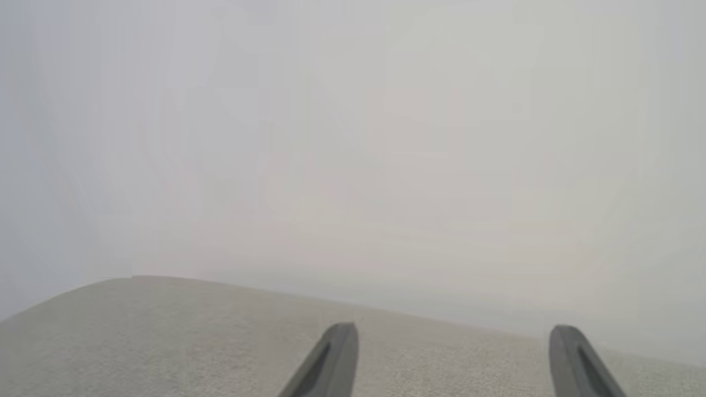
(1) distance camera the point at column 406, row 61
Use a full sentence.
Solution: The point at column 406, row 61 lies at roughly 51.7 cm from the camera.
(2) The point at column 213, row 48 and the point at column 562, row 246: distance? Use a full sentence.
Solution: distance from the point at column 213, row 48 to the point at column 562, row 246 is roughly 46.4 cm
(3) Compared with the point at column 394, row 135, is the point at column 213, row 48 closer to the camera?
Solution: no
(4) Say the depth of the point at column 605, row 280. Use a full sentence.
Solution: The scene depth at the point at column 605, row 280 is 47.2 cm.
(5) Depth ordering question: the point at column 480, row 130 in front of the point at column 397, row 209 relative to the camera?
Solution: yes
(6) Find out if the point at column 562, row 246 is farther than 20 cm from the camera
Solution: yes
